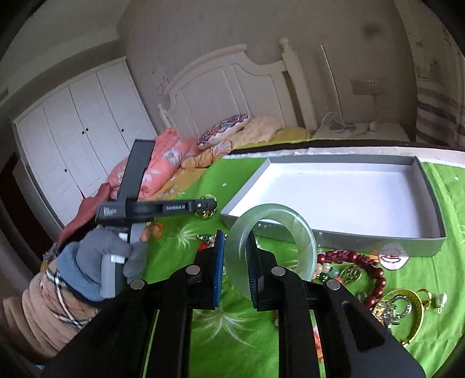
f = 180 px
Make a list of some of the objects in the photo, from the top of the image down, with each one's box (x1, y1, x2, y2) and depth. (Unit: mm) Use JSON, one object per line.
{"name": "white wooden headboard", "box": [158, 38, 318, 139], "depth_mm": 1121}
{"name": "patterned pillow", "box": [197, 114, 250, 150], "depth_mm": 955}
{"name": "pink floral blanket", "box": [107, 129, 200, 199], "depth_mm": 1143}
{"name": "gray white box", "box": [221, 154, 446, 257], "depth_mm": 191}
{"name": "dark red bead bracelet", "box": [317, 250, 387, 308], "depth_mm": 149}

